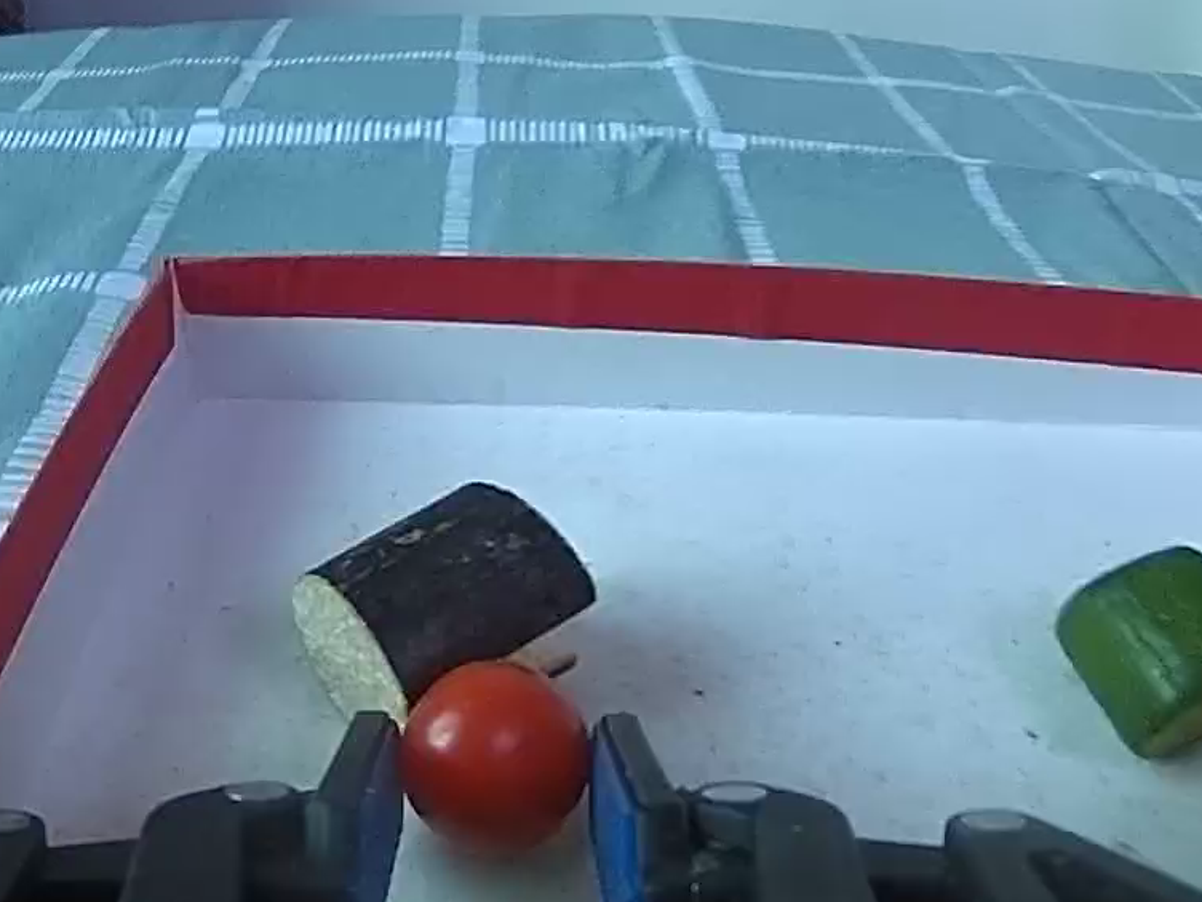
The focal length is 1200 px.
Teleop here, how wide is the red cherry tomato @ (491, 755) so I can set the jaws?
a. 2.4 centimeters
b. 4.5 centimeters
a
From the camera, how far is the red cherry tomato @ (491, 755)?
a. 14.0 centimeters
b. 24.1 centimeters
a
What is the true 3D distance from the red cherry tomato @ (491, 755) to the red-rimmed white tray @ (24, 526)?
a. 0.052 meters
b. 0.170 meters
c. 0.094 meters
c
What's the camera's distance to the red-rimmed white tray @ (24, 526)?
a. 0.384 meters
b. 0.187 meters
b
